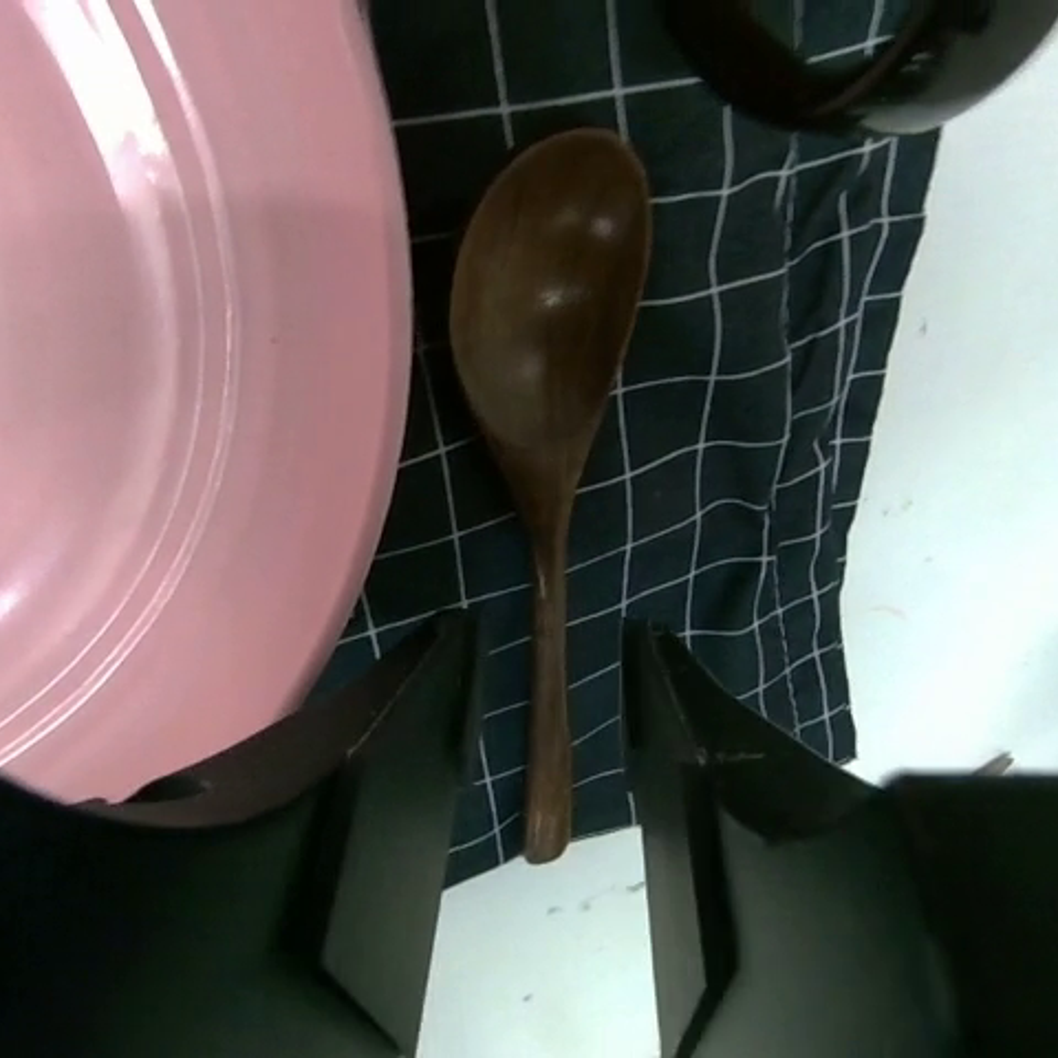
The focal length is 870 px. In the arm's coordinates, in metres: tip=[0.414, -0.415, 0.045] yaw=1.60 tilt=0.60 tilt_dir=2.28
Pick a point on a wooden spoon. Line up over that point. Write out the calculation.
Wooden spoon: pixel (554, 254)
Going straight down, the gripper lands at: (510, 588)
Error right in the image ~ 0.004 m
Error up in the image ~ 0.062 m
Image right, in the arm's axes = (cos(yaw), sin(yaw)) = (cos(1.60), sin(1.60)) = (-0.029, 1.000)
Image up, in the arm's axes = (-sin(yaw), cos(yaw)) = (-1.000, -0.029)
Move = error right * image right + error up * image up = 0.004 * (-0.029, 1.000) + 0.062 * (-1.000, -0.029) = (-0.062, 0.002) m
Target = tip + move = (0.414, -0.415) + (-0.062, 0.002) = (0.352, -0.413) m
Length of the move = sqrt((-0.062)**2 + 0.002**2) = 0.062 m
Lined up before the move (within 0.02 m)? 0.062 >= 0.02, so no
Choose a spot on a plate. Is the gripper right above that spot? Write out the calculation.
Plate: pixel (144, 281)
Going straight down, the gripper lands at: (510, 588)
Error right in the image ~ -0.049 m
Error up in the image ~ 0.062 m
Image right, in the arm's axes = (cos(yaw), sin(yaw)) = (cos(1.60), sin(1.60)) = (-0.029, 1.000)
Image up, in the arm's axes = (-sin(yaw), cos(yaw)) = (-1.000, -0.029)
Move = error right * image right + error up * image up = -0.049 * (-0.029, 1.000) + 0.062 * (-1.000, -0.029) = (-0.061, -0.051) m
Target = tip + move = (0.414, -0.415) + (-0.061, -0.051) = (0.353, -0.466) m
Length of the move = sqrt((-0.061)**2 + (-0.051)**2) = 0.080 m
Lined up (within 0.02 m)? 0.080 >= 0.02, so no
